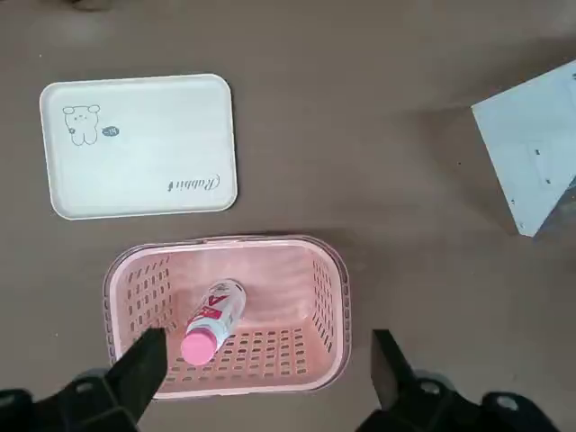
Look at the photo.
> How far forward along the tool axis does the pink basket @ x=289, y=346 sit relative to the gripper's fingertips?
Roughly 35.6 centimetres.
> Alignment to the pink basket, two components please: lateral and vertical.
Right 0.2 centimetres, then down 18.7 centimetres.
> how far in front of the tool tip is the bottle, along the approach
Roughly 25.4 centimetres.
